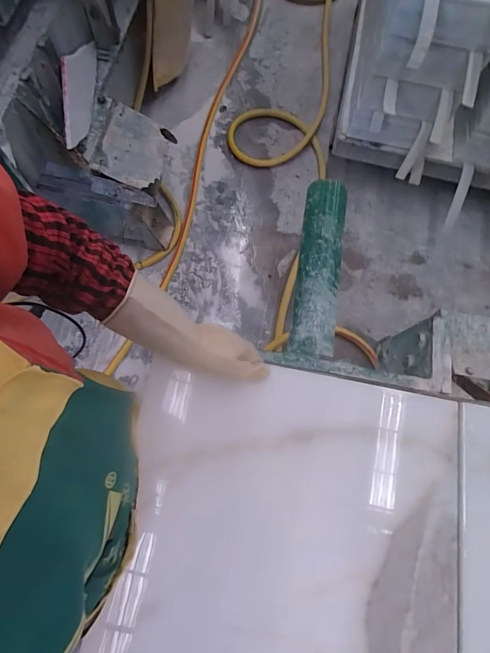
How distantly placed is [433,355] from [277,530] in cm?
38.0

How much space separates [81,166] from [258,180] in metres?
0.745

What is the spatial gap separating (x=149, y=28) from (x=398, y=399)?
1558 mm

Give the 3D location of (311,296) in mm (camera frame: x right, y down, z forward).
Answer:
(127, -59, 697)

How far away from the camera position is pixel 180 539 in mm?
459

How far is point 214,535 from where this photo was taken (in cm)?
46.9

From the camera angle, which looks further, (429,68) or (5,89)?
(429,68)

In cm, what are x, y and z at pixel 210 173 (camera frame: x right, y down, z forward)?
(-15.2, -65.5, 151.3)

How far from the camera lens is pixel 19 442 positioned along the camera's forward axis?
0.206m

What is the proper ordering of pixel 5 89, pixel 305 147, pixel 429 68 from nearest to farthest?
1. pixel 5 89
2. pixel 429 68
3. pixel 305 147

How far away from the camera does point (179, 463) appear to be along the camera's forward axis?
0.480 meters

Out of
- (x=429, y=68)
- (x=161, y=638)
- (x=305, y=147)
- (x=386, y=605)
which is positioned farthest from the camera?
(x=305, y=147)

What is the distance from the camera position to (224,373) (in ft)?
1.589

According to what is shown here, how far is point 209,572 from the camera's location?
0.452 metres

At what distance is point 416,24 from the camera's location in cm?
100.0

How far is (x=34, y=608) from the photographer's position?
21.2 centimetres

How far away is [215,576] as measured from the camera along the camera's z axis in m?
0.450

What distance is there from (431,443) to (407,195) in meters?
1.242

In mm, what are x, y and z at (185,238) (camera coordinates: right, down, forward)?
(-245, -356, 1426)

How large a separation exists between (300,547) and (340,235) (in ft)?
1.888

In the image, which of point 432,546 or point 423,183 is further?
point 423,183

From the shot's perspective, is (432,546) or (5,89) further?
(5,89)

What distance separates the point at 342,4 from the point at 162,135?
1.371 metres
